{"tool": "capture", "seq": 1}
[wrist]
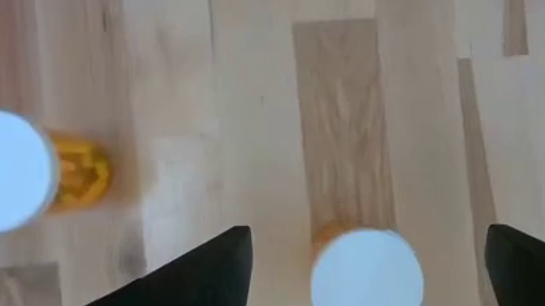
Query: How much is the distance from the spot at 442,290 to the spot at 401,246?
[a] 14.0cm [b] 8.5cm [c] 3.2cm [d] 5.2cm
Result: [b]
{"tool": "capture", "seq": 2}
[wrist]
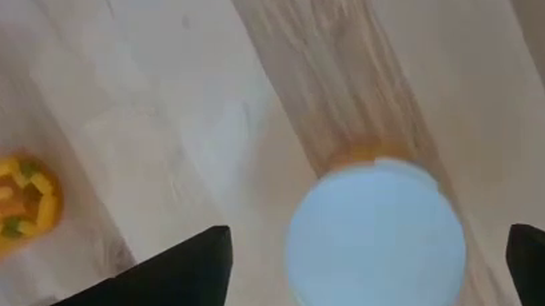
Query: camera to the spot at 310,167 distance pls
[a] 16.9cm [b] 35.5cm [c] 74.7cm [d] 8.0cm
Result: [a]
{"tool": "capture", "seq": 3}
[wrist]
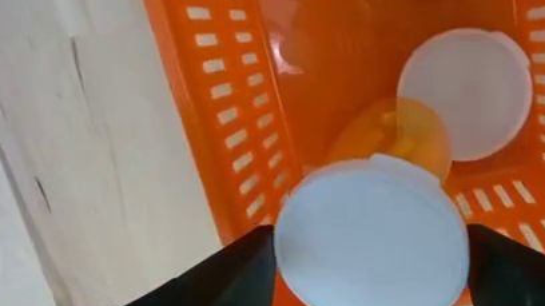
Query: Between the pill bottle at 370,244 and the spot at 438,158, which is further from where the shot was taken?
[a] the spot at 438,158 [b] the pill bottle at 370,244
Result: [a]
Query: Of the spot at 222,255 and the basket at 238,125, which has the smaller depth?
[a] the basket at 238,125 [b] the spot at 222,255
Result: [b]
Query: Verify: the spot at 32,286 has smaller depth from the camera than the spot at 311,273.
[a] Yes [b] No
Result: [b]
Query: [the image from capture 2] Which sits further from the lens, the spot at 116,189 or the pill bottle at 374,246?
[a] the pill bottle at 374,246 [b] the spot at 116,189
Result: [b]
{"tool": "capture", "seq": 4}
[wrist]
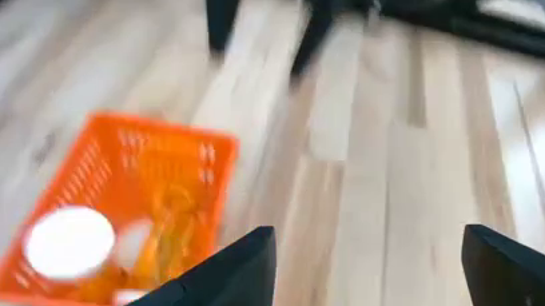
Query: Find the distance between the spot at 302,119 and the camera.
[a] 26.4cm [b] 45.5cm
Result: [b]
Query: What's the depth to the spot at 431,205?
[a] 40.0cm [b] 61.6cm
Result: [a]
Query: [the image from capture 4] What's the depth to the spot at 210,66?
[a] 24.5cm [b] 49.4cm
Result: [b]
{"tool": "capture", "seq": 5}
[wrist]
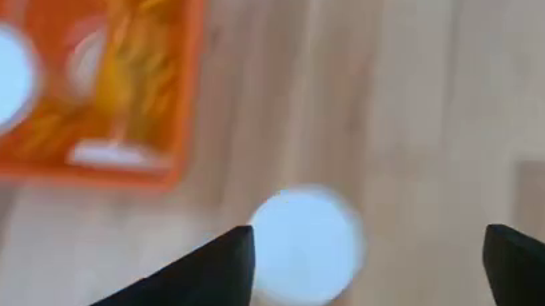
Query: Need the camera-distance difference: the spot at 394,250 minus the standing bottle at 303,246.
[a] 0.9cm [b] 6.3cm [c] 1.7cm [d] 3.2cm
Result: [b]
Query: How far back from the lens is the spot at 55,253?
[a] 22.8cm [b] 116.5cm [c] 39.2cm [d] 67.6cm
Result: [a]
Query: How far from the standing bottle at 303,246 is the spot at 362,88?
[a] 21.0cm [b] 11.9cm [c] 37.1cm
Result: [b]
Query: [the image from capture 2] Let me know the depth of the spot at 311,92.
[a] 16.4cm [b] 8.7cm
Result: [a]
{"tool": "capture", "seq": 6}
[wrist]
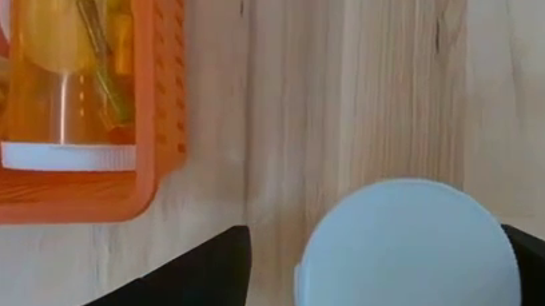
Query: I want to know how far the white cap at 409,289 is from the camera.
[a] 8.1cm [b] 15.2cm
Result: [a]
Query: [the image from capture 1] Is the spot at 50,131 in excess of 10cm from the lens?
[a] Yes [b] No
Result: [a]
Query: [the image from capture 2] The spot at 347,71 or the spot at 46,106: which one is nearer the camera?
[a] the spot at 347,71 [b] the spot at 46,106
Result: [a]
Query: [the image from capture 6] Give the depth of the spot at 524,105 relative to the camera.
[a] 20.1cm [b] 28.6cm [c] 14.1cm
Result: [c]
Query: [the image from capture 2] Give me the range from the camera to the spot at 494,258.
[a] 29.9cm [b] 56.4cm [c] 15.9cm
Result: [c]
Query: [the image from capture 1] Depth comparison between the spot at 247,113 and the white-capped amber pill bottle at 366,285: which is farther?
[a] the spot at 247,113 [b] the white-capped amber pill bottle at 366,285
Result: [a]
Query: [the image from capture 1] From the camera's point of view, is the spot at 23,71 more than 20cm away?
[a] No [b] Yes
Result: [b]
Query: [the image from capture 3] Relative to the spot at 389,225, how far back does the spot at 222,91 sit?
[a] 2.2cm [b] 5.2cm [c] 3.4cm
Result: [c]
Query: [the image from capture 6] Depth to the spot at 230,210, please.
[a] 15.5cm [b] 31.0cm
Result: [a]
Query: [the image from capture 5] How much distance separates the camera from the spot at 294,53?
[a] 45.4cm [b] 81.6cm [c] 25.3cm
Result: [c]
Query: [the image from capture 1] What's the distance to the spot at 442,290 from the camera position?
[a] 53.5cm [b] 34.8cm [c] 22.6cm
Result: [c]
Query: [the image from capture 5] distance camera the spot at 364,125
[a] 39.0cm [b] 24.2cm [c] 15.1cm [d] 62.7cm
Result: [b]
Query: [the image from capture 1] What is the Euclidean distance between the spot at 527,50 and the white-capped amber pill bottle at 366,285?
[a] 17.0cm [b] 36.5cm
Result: [a]
